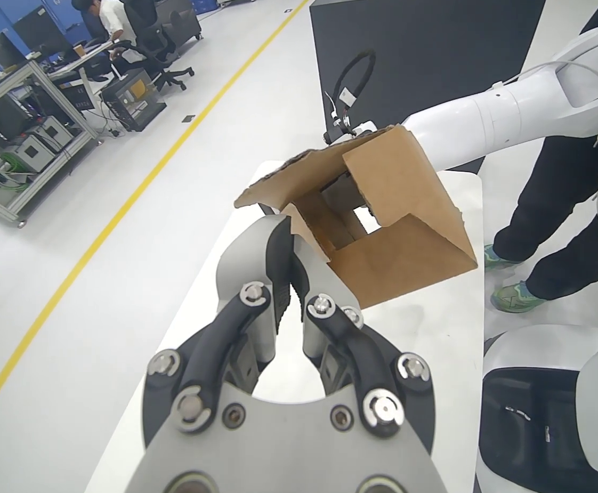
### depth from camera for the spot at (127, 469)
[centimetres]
It's about 42.3 centimetres away.

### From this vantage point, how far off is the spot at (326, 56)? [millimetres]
977 millimetres or so.

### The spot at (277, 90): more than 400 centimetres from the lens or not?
No.

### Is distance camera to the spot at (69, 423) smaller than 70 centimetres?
No.

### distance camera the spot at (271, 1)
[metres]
About 4.103 metres from the camera.

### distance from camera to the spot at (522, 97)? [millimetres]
Estimated at 330 millimetres.

